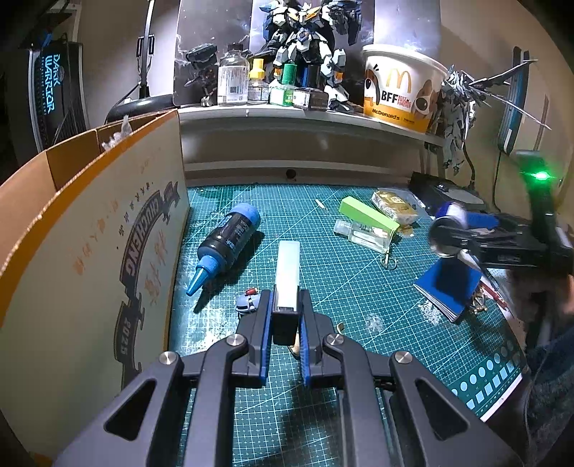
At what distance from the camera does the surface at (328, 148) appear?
That's 43.8 cm.

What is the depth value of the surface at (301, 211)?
Looks like 33.9 cm.

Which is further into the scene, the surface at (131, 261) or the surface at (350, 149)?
The more distant is the surface at (350, 149).

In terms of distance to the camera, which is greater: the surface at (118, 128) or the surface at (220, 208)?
The surface at (220, 208) lies farther out.

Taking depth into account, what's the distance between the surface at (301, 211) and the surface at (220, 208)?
12.5 cm

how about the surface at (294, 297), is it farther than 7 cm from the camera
Yes.

